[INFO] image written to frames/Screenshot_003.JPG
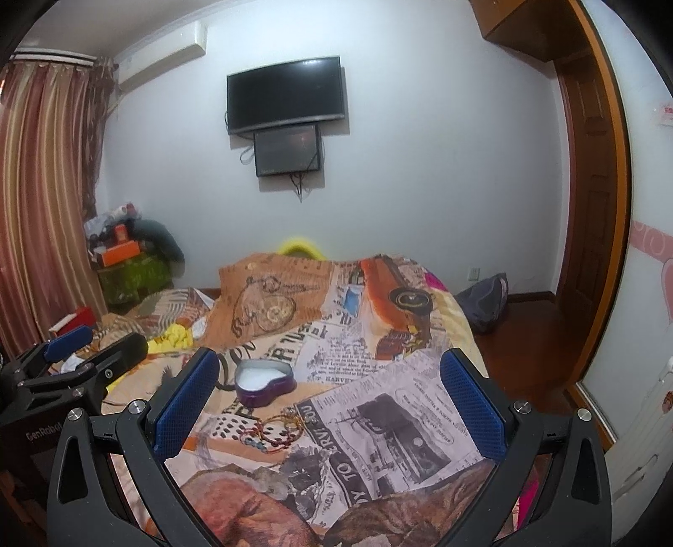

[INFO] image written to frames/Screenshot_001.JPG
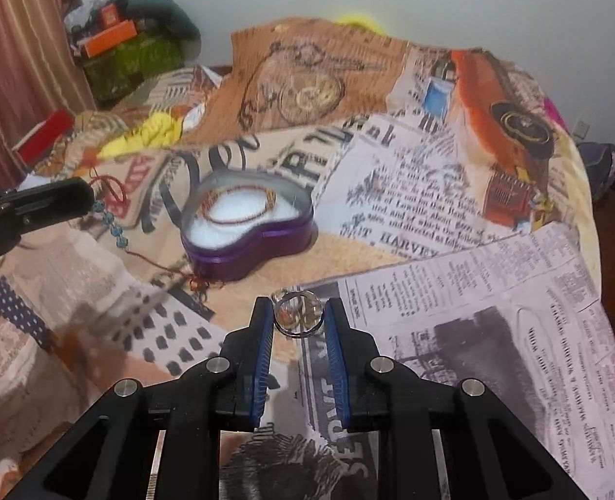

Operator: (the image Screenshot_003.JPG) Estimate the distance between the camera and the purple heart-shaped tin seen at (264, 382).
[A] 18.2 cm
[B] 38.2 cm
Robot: [B]
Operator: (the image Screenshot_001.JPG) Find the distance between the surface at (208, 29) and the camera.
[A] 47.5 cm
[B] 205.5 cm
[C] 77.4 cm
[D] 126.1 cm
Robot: [D]
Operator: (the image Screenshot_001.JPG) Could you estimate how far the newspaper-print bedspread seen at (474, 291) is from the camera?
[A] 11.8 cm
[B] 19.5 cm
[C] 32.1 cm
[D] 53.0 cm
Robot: [B]
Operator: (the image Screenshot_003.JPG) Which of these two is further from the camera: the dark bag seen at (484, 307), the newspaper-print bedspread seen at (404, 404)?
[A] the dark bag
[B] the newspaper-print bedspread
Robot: [A]
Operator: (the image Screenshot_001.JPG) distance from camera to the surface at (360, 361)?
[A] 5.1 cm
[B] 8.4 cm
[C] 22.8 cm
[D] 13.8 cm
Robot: [B]
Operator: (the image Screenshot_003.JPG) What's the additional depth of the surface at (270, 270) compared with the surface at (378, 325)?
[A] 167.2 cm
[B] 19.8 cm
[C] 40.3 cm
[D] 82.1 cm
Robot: [B]
